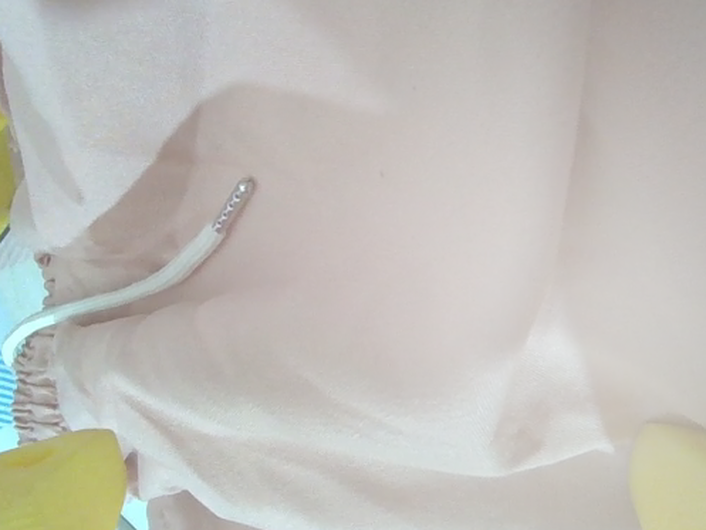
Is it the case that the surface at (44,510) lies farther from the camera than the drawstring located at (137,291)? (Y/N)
N
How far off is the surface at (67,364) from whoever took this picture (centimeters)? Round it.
around 16 centimetres
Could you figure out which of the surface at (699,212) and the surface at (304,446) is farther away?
the surface at (304,446)
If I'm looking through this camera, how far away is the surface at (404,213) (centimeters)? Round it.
around 9 centimetres
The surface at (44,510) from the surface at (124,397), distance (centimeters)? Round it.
around 6 centimetres
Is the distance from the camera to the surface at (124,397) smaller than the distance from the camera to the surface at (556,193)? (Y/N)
N
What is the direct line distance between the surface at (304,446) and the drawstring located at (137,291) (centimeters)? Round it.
around 6 centimetres
